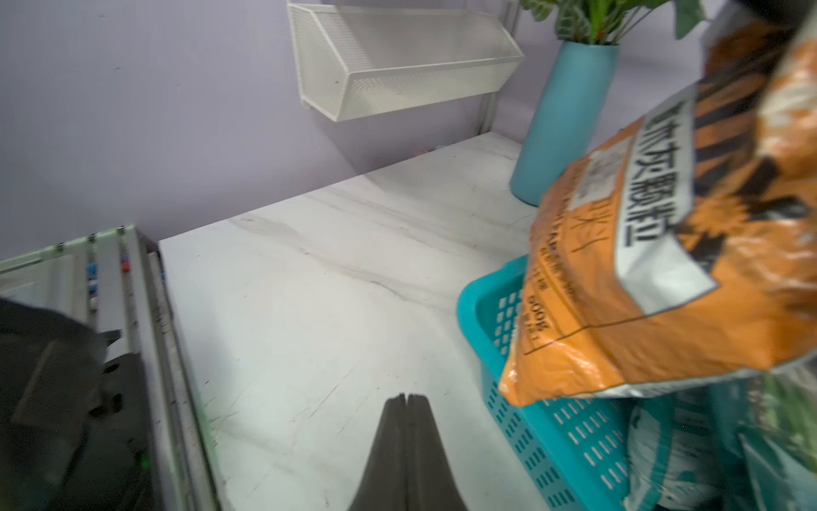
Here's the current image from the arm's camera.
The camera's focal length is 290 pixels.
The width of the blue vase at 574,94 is 8.4 centimetres.
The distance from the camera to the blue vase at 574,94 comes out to 38.2 centimetres.
